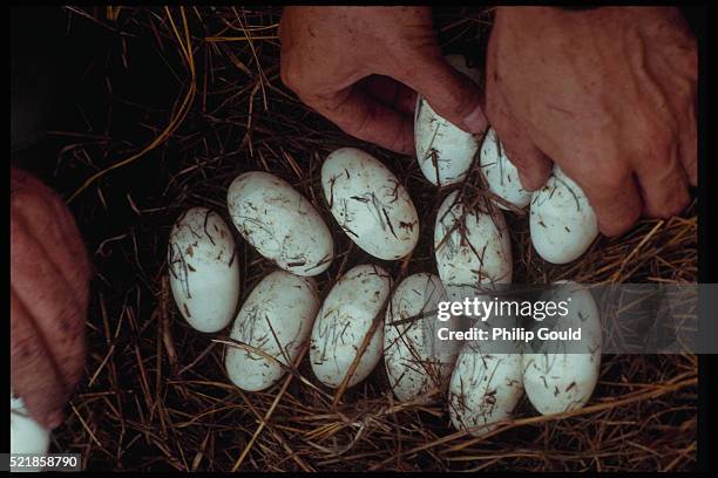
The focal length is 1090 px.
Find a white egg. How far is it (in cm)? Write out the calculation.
Location: (563, 362)
Opposite edges: (549, 414), (586, 289)
Apparent size = sqrt((586 - 549)**2 + (414 - 289)**2) = 130 px
Real size ~ 7.0 cm
Distance = focal length * real size / apparent size = 1090 * 7.0 / 130 = 58.7 cm
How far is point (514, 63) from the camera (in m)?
0.539
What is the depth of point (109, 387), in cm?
64.2
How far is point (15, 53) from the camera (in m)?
0.594
